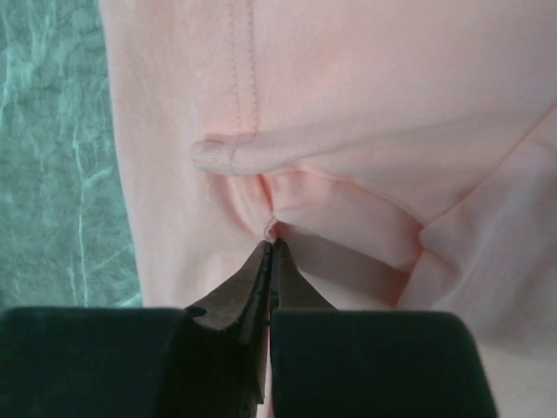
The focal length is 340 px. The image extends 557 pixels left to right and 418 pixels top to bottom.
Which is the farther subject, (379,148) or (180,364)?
(379,148)

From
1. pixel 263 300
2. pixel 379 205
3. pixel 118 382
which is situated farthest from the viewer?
pixel 379 205

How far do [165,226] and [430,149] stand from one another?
0.136 meters

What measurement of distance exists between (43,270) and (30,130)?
10.8 centimetres

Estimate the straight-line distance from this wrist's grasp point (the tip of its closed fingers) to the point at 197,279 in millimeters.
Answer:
61

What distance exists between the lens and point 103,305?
0.230m

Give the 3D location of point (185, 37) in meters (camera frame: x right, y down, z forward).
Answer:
(-0.042, -0.071, 0.142)

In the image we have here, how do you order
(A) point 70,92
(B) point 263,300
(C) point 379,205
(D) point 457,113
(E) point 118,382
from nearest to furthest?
(E) point 118,382
(B) point 263,300
(D) point 457,113
(C) point 379,205
(A) point 70,92

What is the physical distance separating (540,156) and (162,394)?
126mm

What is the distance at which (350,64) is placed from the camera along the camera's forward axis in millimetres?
120

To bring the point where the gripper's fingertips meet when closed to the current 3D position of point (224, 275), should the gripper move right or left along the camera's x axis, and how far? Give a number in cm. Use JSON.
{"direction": "left", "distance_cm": 2.7}

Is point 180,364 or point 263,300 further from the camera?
point 263,300

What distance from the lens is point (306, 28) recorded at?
12.1cm

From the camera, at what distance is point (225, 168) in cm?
15.2

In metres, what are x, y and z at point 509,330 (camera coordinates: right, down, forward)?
(0.086, 0.047, 0.130)

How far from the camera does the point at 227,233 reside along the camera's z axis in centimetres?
16.7

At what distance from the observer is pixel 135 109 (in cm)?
16.8

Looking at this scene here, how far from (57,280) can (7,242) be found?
5.2cm

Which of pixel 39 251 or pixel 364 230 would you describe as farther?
pixel 39 251

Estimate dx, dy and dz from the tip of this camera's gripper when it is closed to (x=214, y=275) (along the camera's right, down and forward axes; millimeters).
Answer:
(-32, 18, 33)

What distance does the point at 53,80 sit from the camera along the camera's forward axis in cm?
17.5

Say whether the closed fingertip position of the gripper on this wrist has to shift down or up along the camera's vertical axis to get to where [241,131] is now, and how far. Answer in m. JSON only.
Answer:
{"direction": "up", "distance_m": 0.051}

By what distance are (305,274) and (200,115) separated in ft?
0.284

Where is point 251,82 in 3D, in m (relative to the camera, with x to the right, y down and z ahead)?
(-0.013, -0.050, 0.136)

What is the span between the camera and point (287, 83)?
0.131m

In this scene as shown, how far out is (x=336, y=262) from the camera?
0.150 meters

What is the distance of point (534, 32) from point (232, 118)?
0.106 m
